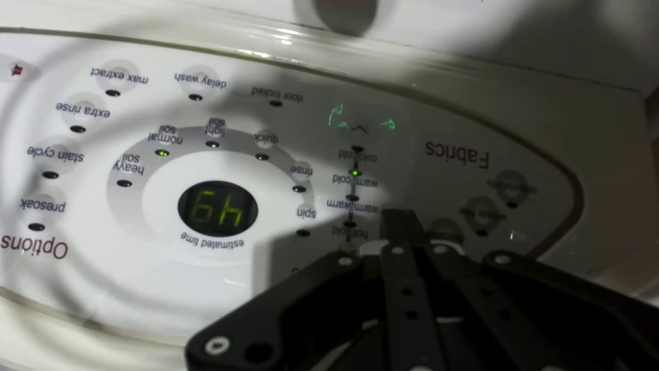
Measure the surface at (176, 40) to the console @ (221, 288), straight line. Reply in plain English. The real-world distance between the surface at (176, 40) and the console @ (221, 288) is approximately 4.8 inches.
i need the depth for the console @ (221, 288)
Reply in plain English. In this image, the depth of the console @ (221, 288) is roughly 6.2 inches.
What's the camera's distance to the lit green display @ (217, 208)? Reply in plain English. The estimated depth of the lit green display @ (217, 208) from the camera is 6.5 inches.
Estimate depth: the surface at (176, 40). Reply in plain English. Measured from the camera, the surface at (176, 40) is 7.3 inches away.
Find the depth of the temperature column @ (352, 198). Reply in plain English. From the lens, the temperature column @ (352, 198) is about 6.9 inches away.
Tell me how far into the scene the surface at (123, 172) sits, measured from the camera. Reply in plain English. The surface at (123, 172) has a depth from the camera of 6.5 inches.
